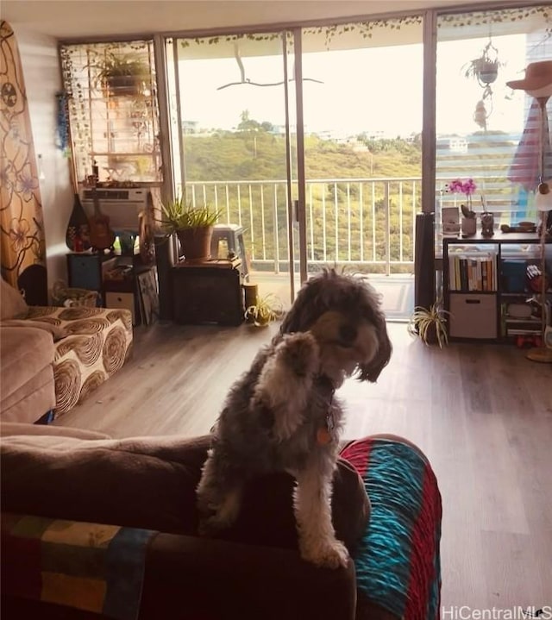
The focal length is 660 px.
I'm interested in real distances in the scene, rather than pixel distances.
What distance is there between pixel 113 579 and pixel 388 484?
2.37ft

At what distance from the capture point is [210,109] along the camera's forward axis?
5.23 meters

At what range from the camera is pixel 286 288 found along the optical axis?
5383 mm

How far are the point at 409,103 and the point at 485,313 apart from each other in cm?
177

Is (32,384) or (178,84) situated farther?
(178,84)

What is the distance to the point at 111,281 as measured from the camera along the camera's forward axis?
5180 mm

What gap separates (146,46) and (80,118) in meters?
0.80

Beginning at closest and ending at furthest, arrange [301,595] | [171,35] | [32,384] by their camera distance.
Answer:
[301,595] < [32,384] < [171,35]

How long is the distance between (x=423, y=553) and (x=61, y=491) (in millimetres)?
785

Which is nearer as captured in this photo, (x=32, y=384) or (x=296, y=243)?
(x=32, y=384)

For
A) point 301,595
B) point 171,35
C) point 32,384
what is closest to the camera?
point 301,595

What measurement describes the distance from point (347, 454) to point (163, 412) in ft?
6.26

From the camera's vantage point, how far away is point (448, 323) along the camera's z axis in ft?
15.0

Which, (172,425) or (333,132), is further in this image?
(333,132)

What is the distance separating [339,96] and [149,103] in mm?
1528

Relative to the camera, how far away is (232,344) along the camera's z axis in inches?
185

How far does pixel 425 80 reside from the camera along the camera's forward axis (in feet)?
15.4

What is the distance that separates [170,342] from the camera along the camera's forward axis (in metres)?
4.77

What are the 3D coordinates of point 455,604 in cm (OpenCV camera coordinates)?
(54, 89, 198)

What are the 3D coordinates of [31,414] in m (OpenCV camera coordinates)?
(-1.18, 0.50, 3.16)

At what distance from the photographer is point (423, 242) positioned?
15.1 ft

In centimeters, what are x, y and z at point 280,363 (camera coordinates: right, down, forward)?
(1, 10, 121)

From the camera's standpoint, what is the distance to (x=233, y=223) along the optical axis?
18.2ft
